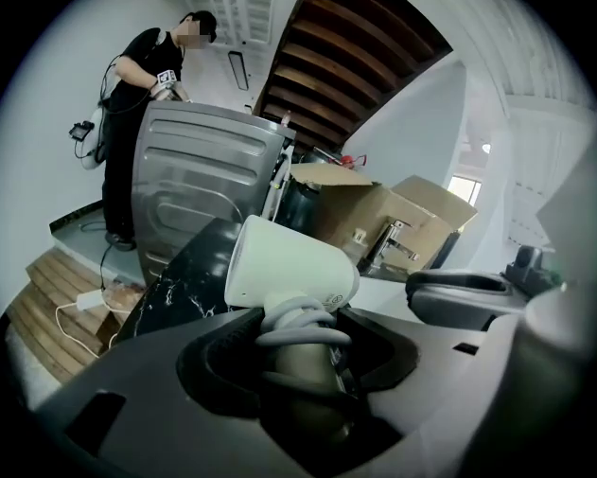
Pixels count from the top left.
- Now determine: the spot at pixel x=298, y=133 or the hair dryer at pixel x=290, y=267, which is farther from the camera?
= spot at pixel x=298, y=133
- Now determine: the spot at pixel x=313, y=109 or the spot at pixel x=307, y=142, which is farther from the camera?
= spot at pixel x=307, y=142
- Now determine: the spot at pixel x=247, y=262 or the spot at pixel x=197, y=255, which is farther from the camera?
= spot at pixel x=197, y=255
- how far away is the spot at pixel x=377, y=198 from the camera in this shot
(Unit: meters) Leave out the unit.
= 0.397
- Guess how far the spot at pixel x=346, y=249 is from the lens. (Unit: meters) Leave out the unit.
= 0.348
